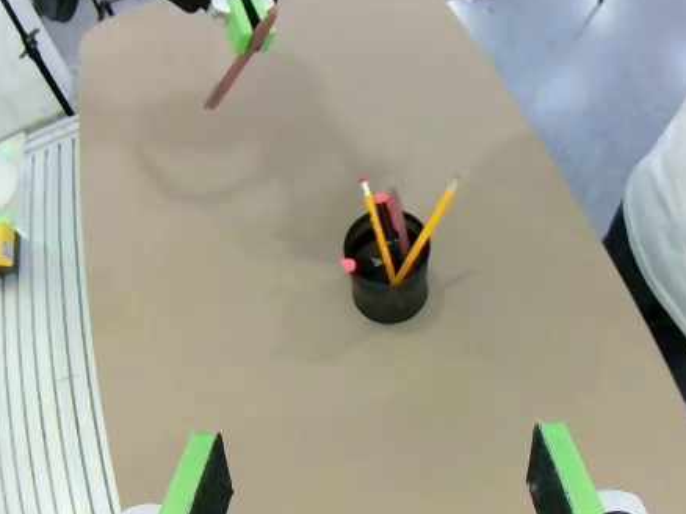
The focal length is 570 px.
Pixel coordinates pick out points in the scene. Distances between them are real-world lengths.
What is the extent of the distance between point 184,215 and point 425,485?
428 millimetres

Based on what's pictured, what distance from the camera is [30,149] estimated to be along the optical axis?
3.235ft

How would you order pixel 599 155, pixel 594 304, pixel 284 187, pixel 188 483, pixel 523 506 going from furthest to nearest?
pixel 599 155
pixel 284 187
pixel 594 304
pixel 523 506
pixel 188 483

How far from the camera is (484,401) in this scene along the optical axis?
1.799ft

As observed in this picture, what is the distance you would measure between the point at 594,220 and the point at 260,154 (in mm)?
1318

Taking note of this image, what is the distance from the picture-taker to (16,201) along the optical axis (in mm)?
924

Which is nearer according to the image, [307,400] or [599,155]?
[307,400]

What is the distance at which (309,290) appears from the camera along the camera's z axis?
2.061 feet

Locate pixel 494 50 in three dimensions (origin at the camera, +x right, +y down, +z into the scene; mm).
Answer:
(582, -810, 2079)

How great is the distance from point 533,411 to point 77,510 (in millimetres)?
600

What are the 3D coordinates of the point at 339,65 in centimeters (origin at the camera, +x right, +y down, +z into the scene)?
(-0.7, -27.7, 79.2)

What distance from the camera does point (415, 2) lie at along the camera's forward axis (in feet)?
2.776

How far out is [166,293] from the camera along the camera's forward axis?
64.8cm

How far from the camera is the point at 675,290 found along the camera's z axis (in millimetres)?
638

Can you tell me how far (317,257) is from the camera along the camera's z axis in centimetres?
64.7

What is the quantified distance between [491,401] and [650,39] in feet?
7.155

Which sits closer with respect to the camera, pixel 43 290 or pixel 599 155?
pixel 43 290

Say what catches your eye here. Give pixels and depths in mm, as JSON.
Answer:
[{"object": "holder", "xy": [389, 290], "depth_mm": 532}]
